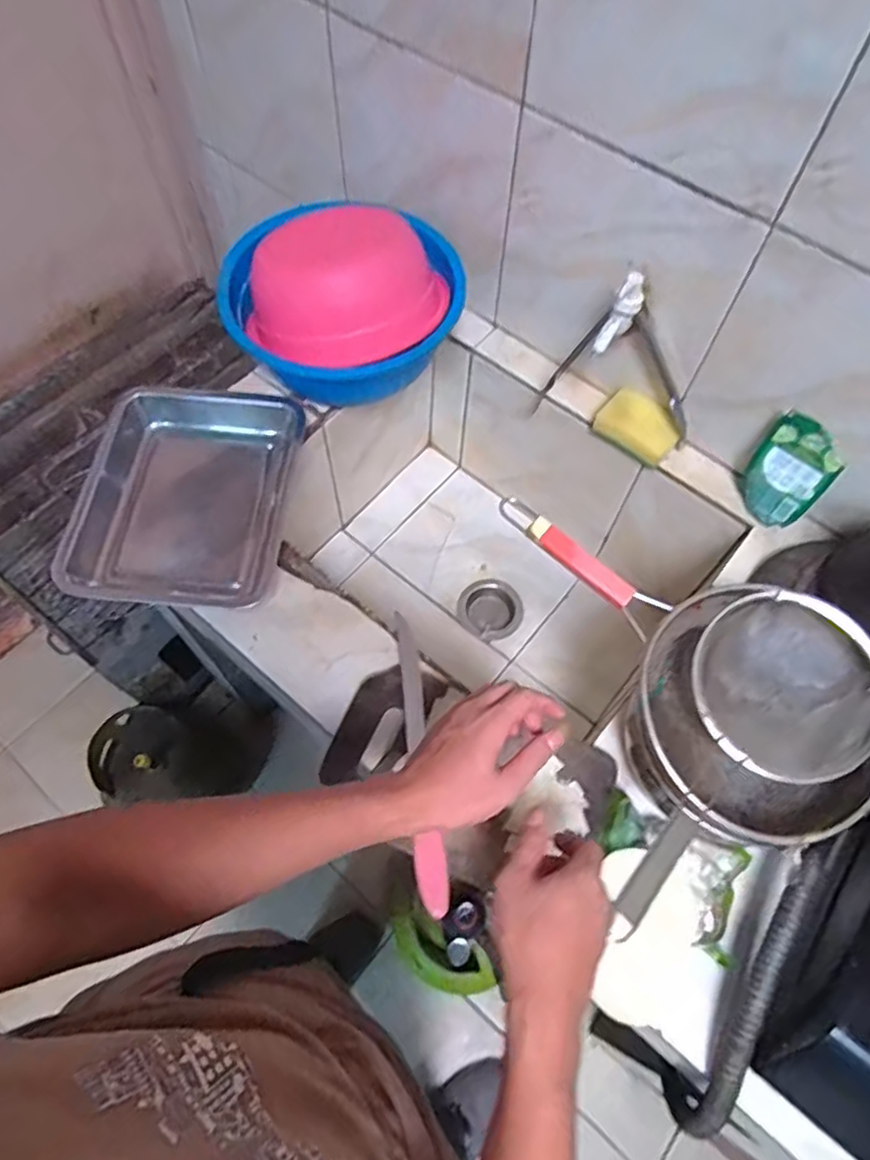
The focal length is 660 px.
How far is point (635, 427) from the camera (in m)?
0.868
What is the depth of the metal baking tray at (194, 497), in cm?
81.2
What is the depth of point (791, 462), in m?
0.773
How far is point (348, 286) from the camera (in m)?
0.790
